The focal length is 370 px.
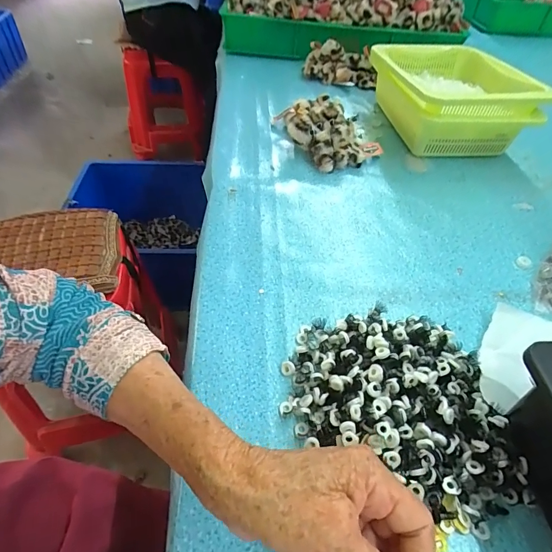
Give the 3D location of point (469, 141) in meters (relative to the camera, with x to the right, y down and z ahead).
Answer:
(0.296, -0.206, 0.573)

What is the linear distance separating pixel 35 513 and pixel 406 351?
0.390m

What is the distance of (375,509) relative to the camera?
204mm

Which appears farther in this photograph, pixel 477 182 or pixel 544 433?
pixel 477 182

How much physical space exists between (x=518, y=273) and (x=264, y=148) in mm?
394

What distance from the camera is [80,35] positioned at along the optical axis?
2.102 metres

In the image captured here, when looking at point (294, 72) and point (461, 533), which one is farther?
point (294, 72)

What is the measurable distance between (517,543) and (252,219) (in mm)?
392

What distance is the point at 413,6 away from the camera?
771mm

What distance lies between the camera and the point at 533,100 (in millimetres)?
503

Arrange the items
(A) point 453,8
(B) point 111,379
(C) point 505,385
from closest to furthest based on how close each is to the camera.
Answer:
(B) point 111,379, (C) point 505,385, (A) point 453,8

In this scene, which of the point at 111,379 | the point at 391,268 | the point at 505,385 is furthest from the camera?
the point at 391,268

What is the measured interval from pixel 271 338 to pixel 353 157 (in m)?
0.334

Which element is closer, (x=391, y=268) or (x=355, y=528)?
(x=355, y=528)

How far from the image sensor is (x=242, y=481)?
19.9 centimetres

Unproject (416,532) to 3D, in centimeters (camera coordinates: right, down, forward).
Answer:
(7.7, 14.1, 20.2)

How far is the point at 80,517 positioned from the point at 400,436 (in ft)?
1.042

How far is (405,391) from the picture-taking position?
312 millimetres

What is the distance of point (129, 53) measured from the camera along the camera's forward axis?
139.6 cm

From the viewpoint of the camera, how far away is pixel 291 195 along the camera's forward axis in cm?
51.6

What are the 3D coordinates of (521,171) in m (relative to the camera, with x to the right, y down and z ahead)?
(0.384, -0.164, 0.583)

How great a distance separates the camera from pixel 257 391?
327mm

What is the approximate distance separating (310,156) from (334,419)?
15.89 inches
